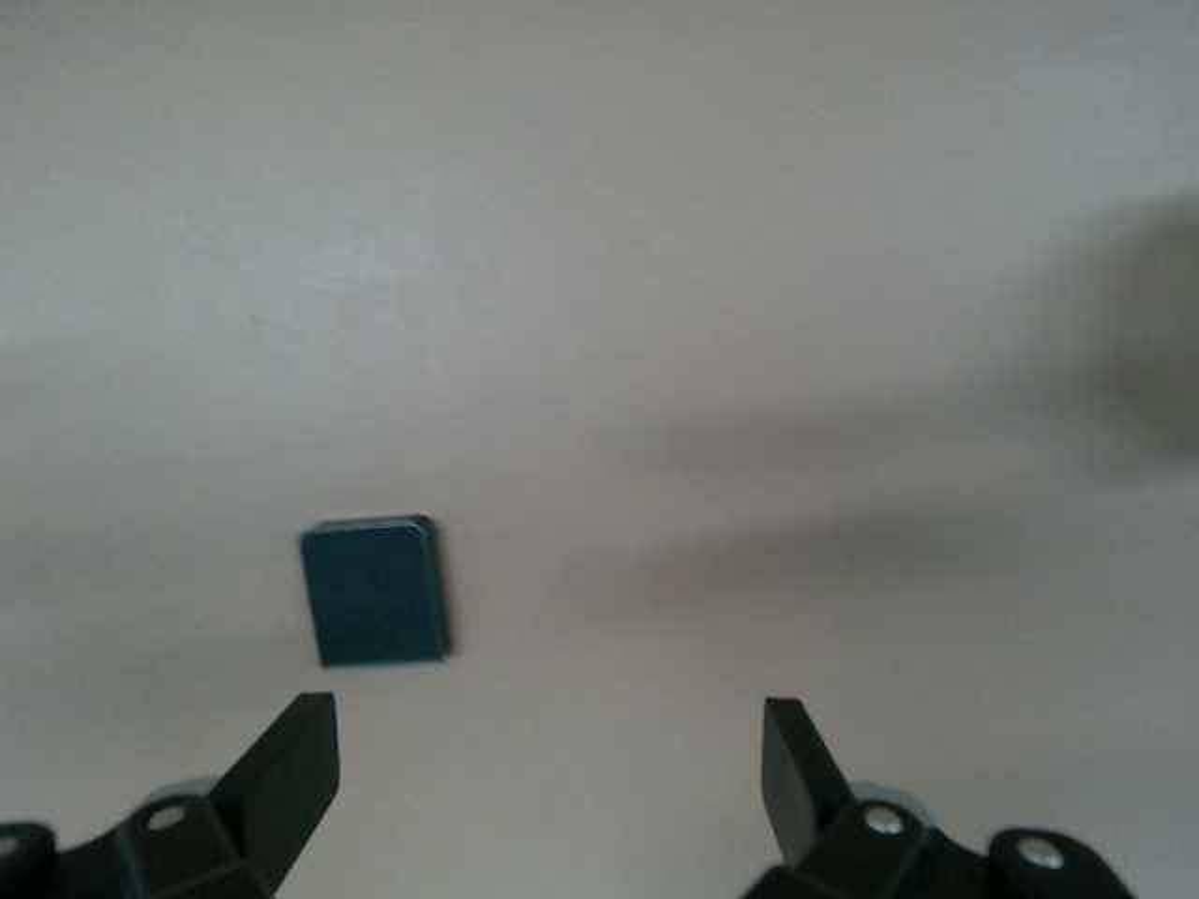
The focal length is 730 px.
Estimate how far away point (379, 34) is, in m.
0.363
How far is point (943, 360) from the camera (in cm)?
37.8
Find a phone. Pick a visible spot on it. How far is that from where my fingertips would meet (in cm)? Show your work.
Where the fingertips would meet: pixel (556, 716), depth ≈ 16.4 cm
Phone: pixel (373, 592), depth ≈ 40.1 cm
Ahead = object depth − fingertip depth = 40.1 − 16.4 = 23.7 cm
Right of the fingertips ≈ -11.7 cm
Down from the fingertips ≈ 1.8 cm
Total distance = √(ahead² + right² + down²) = √(23.7² + (-11.7)² + 1.8²) = 26.5 cm
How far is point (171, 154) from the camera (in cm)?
37.8
